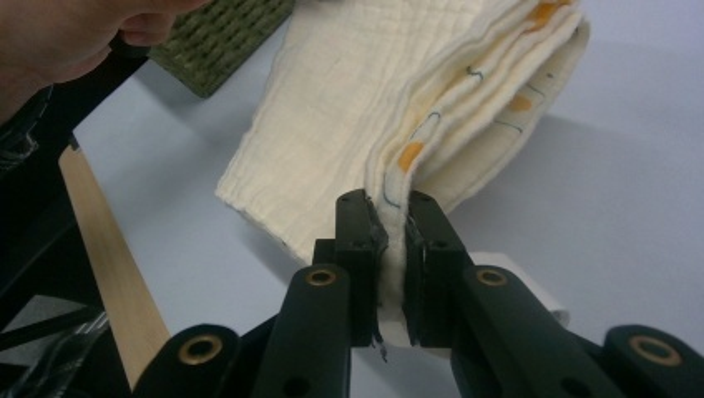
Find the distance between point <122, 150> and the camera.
Roughly 14.8 in from the viewpoint.
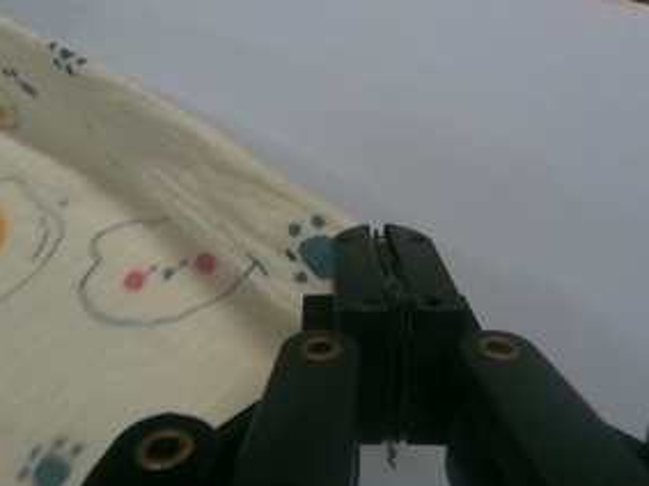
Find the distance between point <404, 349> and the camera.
Roughly 3.2 in from the viewpoint.
